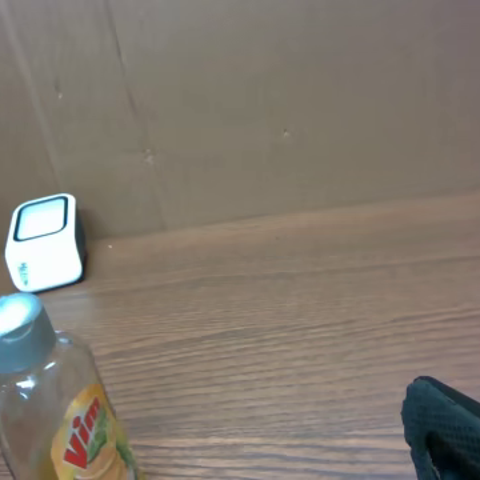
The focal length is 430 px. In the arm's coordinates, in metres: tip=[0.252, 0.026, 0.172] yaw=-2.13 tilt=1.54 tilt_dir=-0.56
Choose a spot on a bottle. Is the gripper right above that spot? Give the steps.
Bottle: at (60, 435)
Going straight down, the gripper lands: below the picture
Error right in the picture ≈ -0.082 m
Error up in the picture ≈ 0.071 m
Picture right, in the arm's axes = (cos(yaw), sin(yaw)) = (cos(-2.13), sin(-2.13)) = (-0.531, -0.848)
Picture up, in the arm's axes = (-sin(yaw), cos(yaw)) = (0.848, -0.531)
Move = error right · picture right + error up · picture up = -0.082 · (-0.531, -0.848) + 0.071 · (0.848, -0.531) = (0.104, 0.032) m
Target = tip + move = (0.252, 0.026) + (0.104, 0.032) = (0.356, 0.058) m
Distance to move = √(0.104² + 0.032²) = 0.109 m
Lined up (within 0.02 m)? 0.109 ≥ 0.02, so no
